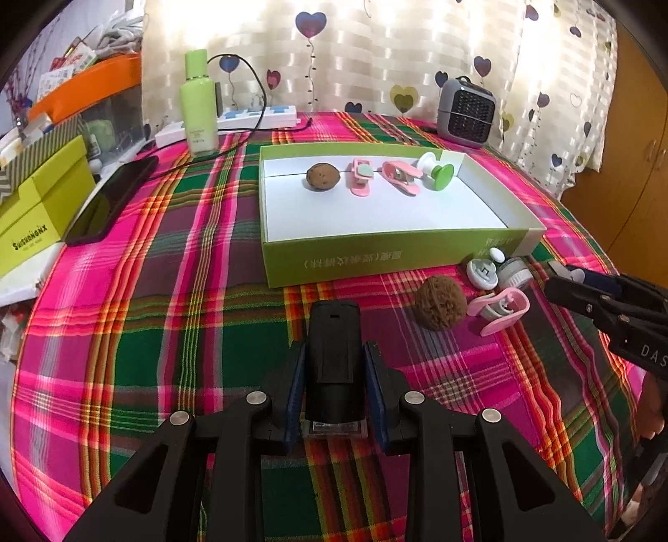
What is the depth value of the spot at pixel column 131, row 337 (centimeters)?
12.1 centimeters
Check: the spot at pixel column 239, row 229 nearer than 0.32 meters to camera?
yes
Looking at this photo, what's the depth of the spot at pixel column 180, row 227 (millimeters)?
188 millimeters
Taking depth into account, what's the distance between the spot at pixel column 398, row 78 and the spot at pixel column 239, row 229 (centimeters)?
55.6 centimeters
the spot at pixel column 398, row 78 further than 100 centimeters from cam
no
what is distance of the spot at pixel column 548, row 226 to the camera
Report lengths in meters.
0.246 meters
